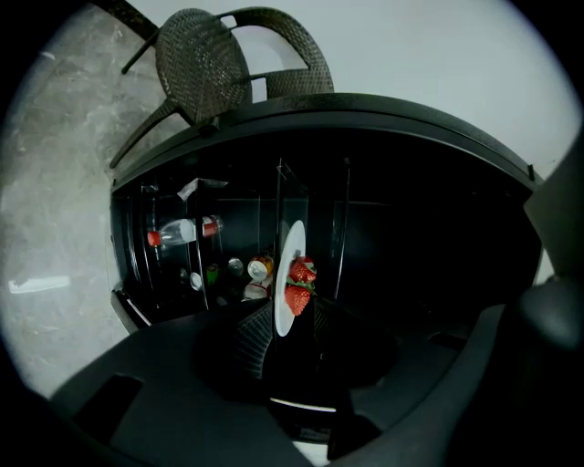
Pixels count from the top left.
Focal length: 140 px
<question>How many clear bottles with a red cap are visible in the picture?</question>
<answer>One bottle</answer>
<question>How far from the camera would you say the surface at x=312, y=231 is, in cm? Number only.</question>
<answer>39.0</answer>
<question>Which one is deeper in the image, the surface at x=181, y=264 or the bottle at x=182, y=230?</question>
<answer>surface at x=181, y=264</answer>
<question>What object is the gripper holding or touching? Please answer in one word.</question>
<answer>Plate</answer>
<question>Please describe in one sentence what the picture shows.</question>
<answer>A wide-angle view shows a gripper at a white plate with strawberries over a dark surface, with a clear bottle and several small containers to the left and a woven chair behind.</answer>
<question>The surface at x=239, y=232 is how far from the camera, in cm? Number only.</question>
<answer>44.0</answer>
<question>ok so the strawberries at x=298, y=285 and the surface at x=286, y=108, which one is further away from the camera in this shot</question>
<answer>strawberries at x=298, y=285</answer>
